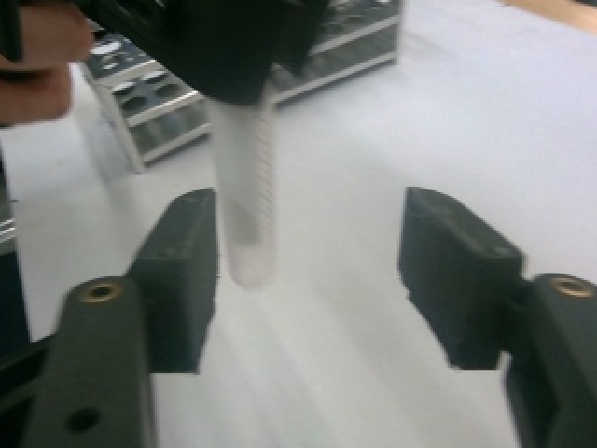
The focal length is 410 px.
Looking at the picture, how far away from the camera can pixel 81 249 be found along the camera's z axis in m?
0.24

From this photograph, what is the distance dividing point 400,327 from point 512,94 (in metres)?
0.23

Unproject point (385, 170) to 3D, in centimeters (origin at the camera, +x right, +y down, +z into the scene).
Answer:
(5.7, -3.5, 27.0)

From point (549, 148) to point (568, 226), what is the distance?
70 mm

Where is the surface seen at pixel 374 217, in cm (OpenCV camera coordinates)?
(4.5, -0.4, 24.4)

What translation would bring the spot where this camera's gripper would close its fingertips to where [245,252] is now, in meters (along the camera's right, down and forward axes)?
(-0.020, 0.002, 0.006)

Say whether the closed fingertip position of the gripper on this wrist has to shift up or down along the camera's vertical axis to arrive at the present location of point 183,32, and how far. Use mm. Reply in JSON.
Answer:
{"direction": "up", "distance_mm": 44}

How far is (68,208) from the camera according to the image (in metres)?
0.27

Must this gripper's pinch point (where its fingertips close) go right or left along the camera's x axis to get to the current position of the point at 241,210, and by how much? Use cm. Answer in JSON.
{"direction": "left", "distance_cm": 1.9}

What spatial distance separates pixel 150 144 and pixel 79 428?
0.26m

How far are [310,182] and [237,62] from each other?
192mm

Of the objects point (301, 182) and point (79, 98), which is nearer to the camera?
point (301, 182)

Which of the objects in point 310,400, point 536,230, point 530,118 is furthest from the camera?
point 530,118

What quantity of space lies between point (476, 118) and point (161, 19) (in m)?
0.28

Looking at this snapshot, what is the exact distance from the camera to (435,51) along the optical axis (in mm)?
371

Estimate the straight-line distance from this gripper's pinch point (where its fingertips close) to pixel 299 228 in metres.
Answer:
0.13

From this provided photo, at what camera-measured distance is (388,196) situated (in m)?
0.25

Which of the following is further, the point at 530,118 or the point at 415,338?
the point at 530,118

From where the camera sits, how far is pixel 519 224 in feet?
0.77

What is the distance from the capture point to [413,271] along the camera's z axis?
9.9cm

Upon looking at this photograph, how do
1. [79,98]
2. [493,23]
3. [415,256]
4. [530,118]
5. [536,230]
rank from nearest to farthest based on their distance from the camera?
[415,256] < [536,230] < [530,118] < [79,98] < [493,23]

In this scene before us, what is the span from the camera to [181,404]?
17.8 cm

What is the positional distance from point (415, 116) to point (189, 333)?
0.27 m

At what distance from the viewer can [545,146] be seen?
0.28m

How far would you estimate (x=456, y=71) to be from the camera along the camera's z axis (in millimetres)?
346

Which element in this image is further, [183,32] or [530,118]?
[530,118]

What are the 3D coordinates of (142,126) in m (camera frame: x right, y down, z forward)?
(-0.111, -0.070, 0.284)
